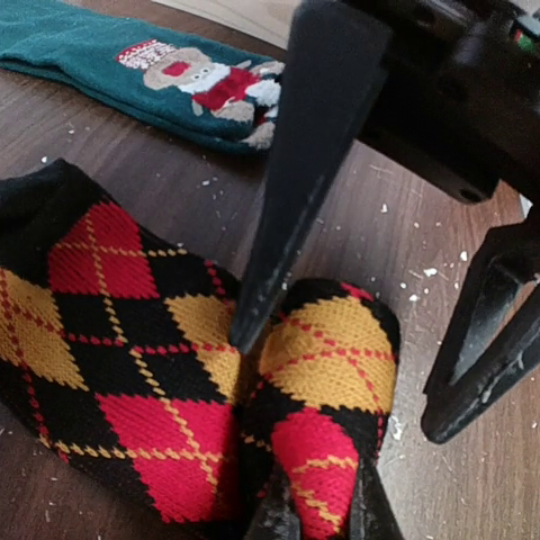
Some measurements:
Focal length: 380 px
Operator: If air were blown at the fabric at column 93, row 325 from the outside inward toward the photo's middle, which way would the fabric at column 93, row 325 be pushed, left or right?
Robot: right
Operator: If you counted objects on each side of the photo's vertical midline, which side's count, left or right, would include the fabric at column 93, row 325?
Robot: left
